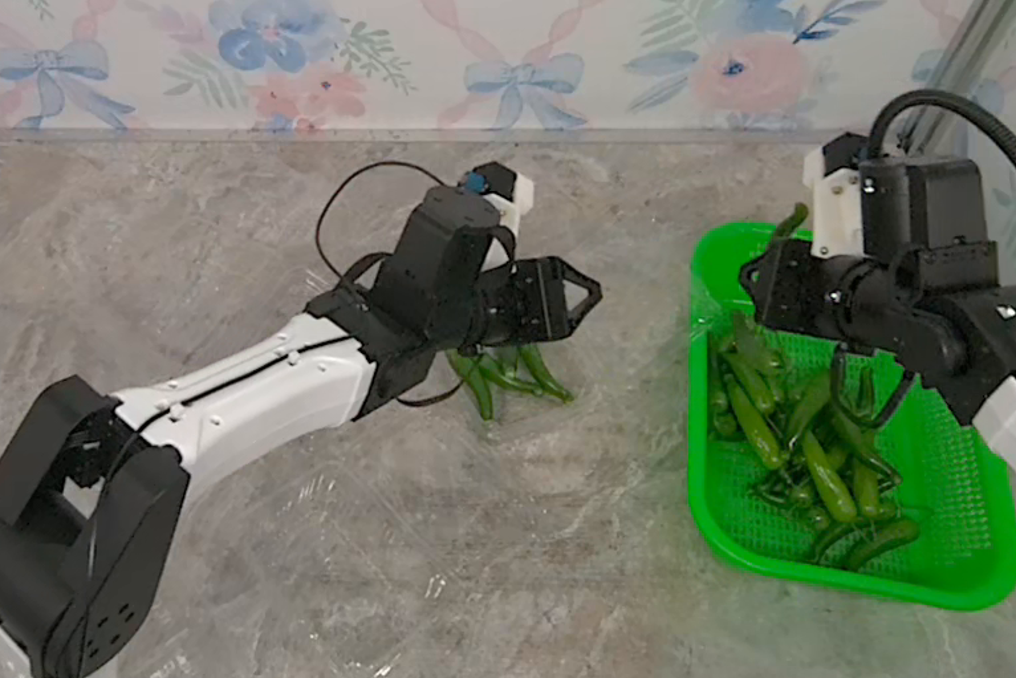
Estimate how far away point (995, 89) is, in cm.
113.2
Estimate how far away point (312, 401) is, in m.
0.571
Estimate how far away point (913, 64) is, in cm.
118.6
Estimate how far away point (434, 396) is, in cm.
62.1
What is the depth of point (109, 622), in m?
0.469
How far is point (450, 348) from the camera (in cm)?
76.5
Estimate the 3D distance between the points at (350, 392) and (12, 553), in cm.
22.0
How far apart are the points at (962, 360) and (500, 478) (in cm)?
48.9
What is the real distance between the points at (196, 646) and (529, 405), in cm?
38.6
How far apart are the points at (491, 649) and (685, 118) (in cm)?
70.8
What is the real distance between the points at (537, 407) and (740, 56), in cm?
50.8
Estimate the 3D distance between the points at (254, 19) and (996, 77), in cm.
84.8
